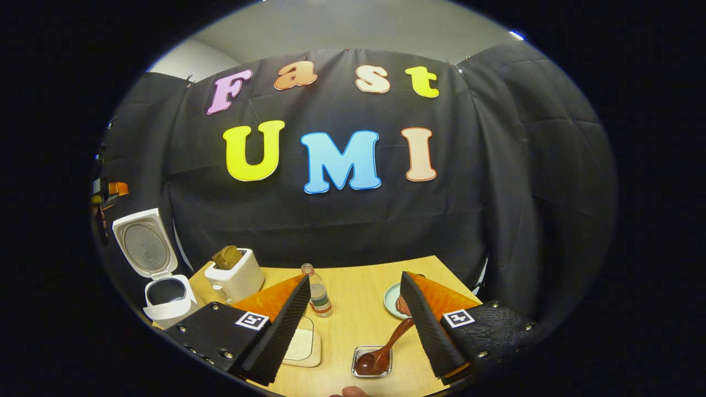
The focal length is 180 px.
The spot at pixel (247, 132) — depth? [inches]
25.5 in
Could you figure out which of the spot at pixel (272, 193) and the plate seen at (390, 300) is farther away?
the spot at pixel (272, 193)
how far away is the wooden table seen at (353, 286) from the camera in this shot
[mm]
531 mm
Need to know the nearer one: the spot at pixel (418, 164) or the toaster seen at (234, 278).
the toaster seen at (234, 278)
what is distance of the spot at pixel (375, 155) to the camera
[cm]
73.5 cm
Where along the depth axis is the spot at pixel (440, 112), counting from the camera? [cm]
74.6 cm
